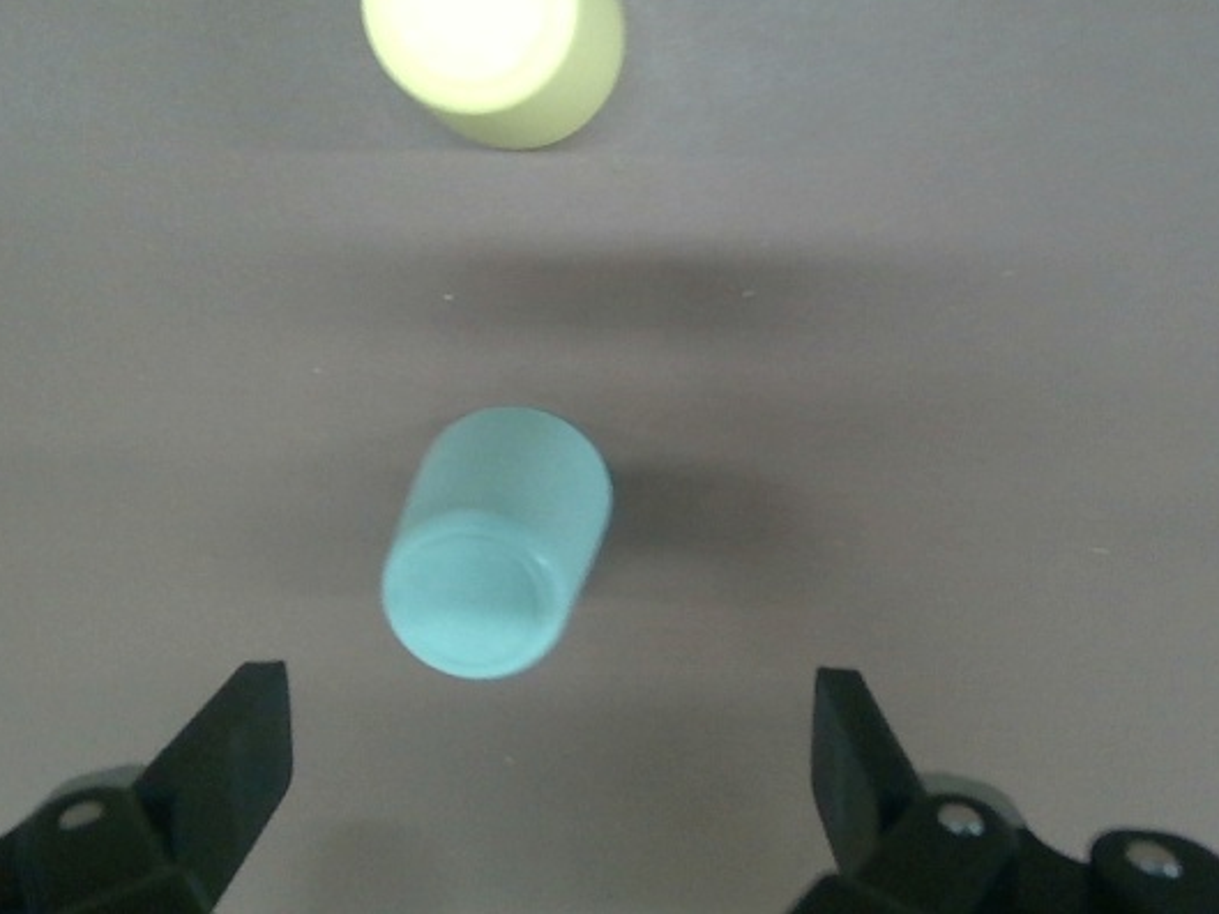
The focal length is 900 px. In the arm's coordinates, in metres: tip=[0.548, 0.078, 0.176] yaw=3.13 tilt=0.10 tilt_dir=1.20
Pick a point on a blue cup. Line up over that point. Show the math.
Blue cup: at (508, 509)
Going straight down, the gripper lands at: (602, 423)
Error right in the picture ~ -0.025 m
Error up in the picture ~ -0.003 m
Picture right, in the arm's axes = (cos(yaw), sin(yaw)) = (cos(3.13), sin(3.13)) = (-1.000, 0.012)
Picture up, in the arm's axes = (-sin(yaw), cos(yaw)) = (-0.012, -1.000)
Move = error right * picture right + error up * picture up = -0.025 * (-1.000, 0.012) + (-0.003) * (-0.012, -1.000) = (0.025, 0.003) m
Goal = tip + move = (0.548, 0.078) + (0.025, 0.003) = (0.573, 0.081) m
Length of the move = sqrt(0.025**2 + 0.003**2) = 0.025 m
Lined up already (within 0.02 m)? 0.025 >= 0.02, so no
